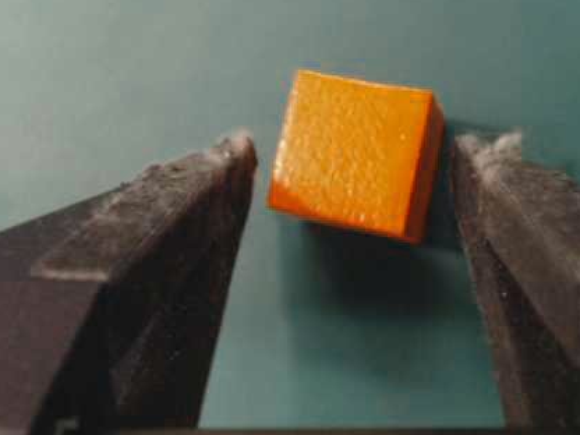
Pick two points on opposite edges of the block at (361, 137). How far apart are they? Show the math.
Actual size ≈ 2.2 cm
Edge pixels: (343, 228), (372, 83)
Size in pixels = √((372 − 343)² + (228 − 83)²) = 148 px
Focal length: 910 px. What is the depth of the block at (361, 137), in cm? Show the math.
Depth = focal length × actual size / size in pixels = 910 × 2.2 / 148 = 13.5 cm
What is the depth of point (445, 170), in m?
0.158
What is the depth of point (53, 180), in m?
0.174
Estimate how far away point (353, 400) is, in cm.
16.0
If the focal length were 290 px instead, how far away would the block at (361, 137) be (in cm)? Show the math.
Depth = focal length × actual size / size in pixels = 290 × 2.2 / 148 = 4.3 cm
